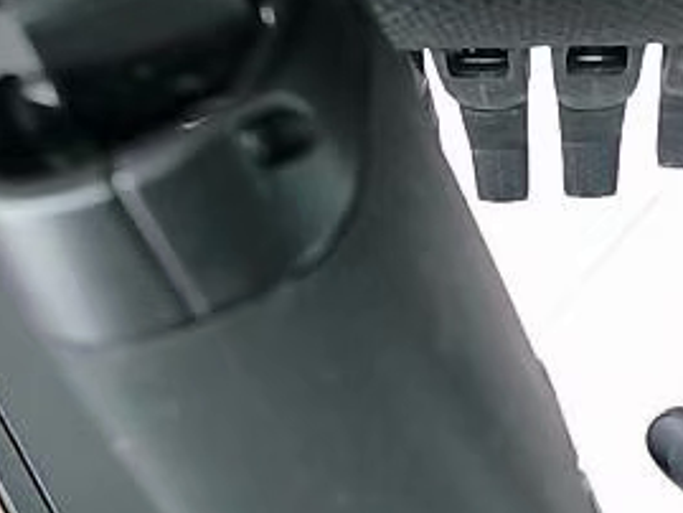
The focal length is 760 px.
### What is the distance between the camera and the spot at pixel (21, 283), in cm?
around 6 centimeters

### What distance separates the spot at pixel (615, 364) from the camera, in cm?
around 64 centimeters

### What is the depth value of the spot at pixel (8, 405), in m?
around 0.53 meters

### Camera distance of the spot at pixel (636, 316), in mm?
around 625 millimeters

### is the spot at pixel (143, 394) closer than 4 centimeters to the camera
no

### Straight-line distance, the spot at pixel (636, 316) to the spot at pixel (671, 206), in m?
around 0.10 meters

